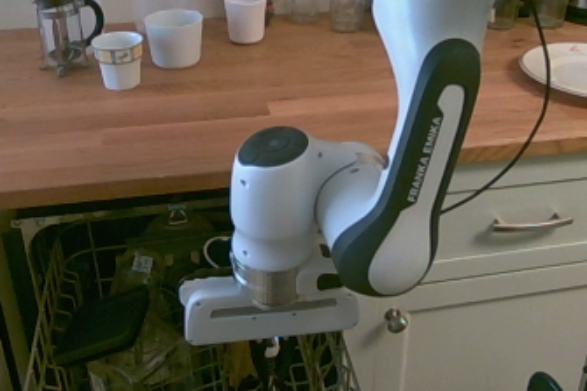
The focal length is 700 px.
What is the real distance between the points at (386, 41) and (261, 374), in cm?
44.6
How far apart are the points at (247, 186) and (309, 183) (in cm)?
6.0
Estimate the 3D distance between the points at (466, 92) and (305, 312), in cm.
33.8
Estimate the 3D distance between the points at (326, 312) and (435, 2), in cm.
38.7
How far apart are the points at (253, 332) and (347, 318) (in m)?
0.11
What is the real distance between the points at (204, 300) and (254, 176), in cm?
17.2
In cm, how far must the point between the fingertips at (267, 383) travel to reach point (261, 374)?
3.2
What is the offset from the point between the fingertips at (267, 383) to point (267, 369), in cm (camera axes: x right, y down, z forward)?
0.1, -2.7, -2.7
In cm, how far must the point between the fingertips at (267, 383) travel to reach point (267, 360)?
5.3
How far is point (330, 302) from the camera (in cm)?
79.0
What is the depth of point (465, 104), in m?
0.60
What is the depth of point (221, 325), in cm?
77.8
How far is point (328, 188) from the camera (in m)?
0.71
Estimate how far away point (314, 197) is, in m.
0.71
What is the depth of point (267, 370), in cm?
83.2
